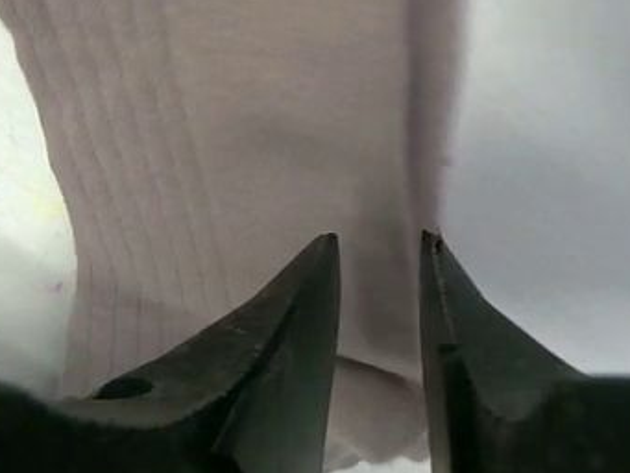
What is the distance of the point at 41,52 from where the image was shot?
0.153 metres

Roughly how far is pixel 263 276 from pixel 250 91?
50 millimetres

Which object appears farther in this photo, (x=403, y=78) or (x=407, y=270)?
(x=407, y=270)

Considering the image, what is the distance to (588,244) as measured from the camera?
15.9cm

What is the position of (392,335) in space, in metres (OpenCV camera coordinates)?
(0.020, 0.024, 0.183)

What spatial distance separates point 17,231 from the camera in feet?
0.614

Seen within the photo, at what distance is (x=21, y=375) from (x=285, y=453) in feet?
0.484

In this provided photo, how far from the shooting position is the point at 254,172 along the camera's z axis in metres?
0.162

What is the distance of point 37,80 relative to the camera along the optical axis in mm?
158

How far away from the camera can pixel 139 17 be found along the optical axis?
14.4 cm

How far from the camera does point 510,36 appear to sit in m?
0.132

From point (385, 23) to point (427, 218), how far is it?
4.7cm

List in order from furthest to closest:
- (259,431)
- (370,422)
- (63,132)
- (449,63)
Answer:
(370,422)
(63,132)
(449,63)
(259,431)

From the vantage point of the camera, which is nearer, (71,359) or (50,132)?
(50,132)

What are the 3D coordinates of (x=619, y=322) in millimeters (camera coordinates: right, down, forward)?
(74, 21, 171)

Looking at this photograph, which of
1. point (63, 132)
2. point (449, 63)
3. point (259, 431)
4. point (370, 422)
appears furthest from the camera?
point (370, 422)

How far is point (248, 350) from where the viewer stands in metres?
0.091

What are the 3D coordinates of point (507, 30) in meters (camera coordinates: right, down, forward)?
(0.036, -0.039, 0.131)

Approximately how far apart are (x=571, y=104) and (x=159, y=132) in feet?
0.285

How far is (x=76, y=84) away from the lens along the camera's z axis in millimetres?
156

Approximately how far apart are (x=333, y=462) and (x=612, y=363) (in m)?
0.087

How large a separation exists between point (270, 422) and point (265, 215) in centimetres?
8.4

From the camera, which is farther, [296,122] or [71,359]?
[71,359]
